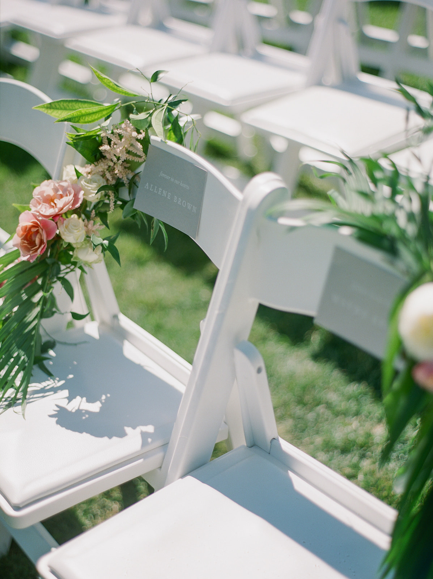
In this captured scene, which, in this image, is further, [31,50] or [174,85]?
[31,50]

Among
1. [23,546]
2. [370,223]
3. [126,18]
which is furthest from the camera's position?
[126,18]

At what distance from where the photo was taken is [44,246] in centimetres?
92

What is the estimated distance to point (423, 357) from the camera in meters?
0.48

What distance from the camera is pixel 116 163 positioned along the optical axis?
95cm

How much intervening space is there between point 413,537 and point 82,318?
0.69 meters

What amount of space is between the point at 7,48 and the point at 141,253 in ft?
8.02

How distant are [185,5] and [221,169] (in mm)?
2188

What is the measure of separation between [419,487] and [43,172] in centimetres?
257

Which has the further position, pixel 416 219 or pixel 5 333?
pixel 5 333

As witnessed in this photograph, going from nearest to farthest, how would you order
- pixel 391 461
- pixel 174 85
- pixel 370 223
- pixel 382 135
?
1. pixel 370 223
2. pixel 391 461
3. pixel 382 135
4. pixel 174 85

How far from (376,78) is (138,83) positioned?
160 cm

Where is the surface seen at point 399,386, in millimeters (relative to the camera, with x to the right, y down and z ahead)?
(185, 98, 518)

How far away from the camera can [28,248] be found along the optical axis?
0.93m

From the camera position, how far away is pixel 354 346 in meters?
1.87

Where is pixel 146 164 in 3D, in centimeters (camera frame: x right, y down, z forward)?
(-12, -22, 91)

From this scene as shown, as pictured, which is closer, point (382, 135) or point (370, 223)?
point (370, 223)

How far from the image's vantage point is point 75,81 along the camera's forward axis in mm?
3623

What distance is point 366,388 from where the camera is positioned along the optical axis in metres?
1.68

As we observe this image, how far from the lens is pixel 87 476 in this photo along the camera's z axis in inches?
32.8

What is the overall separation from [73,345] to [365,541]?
2.31ft

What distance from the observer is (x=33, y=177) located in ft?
8.89

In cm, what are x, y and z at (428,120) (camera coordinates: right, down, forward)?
(26, -21, 62)
